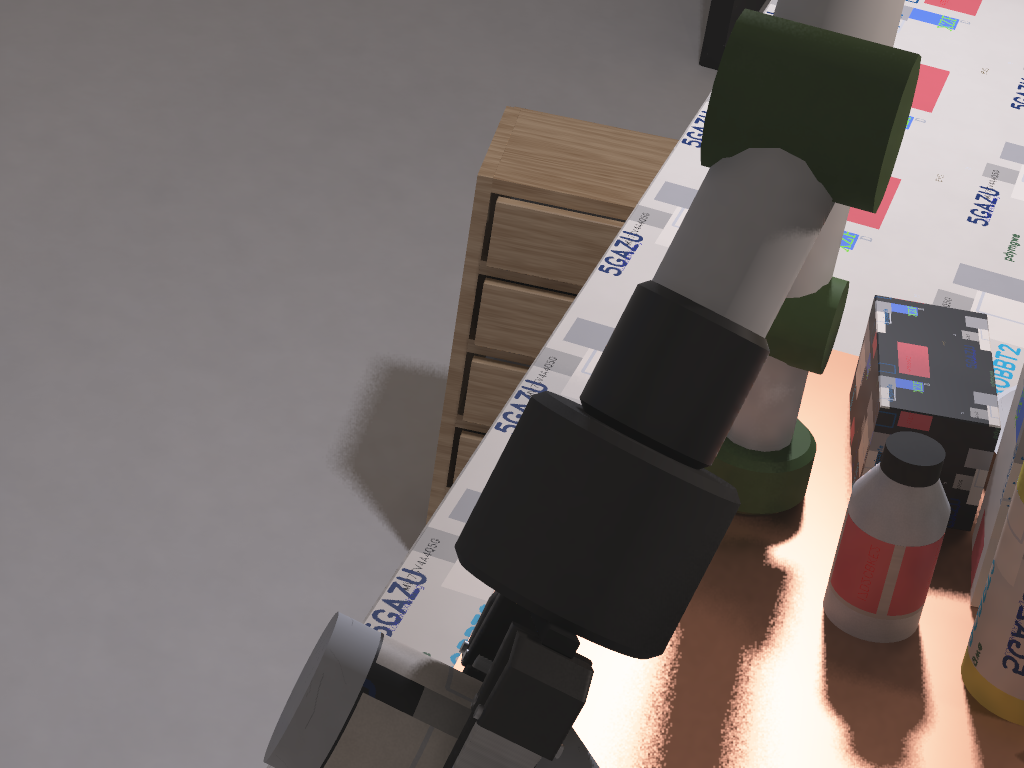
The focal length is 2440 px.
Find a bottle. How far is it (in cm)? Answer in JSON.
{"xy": [890, 542], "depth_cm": 121.1}
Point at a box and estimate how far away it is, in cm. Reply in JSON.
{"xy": [928, 394], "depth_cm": 132.0}
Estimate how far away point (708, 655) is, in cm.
121.5
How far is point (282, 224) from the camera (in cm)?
324.5
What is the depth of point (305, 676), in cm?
77.7
